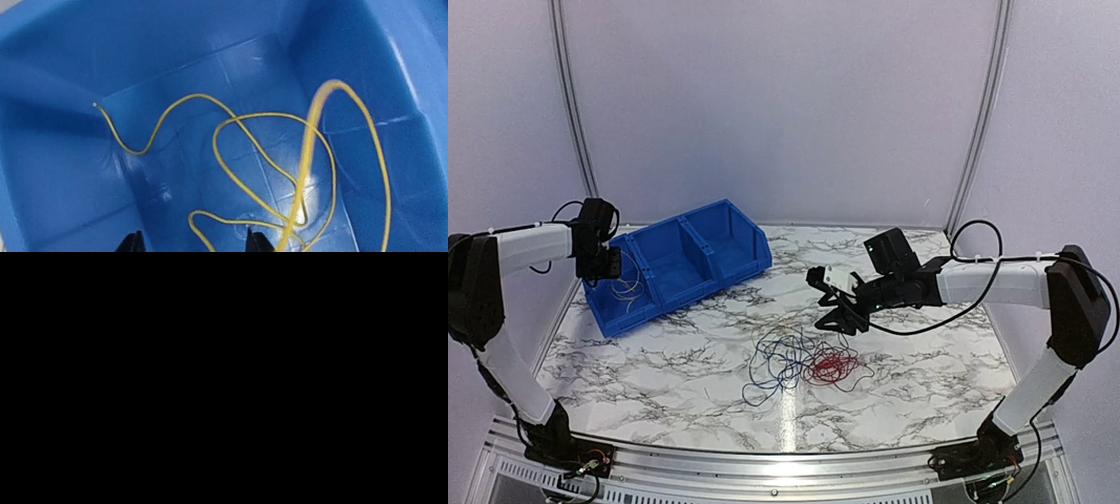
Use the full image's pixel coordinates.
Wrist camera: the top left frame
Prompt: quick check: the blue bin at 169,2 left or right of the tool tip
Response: Left.

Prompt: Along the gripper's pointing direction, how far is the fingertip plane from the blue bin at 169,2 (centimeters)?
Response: 6.4 centimeters forward.

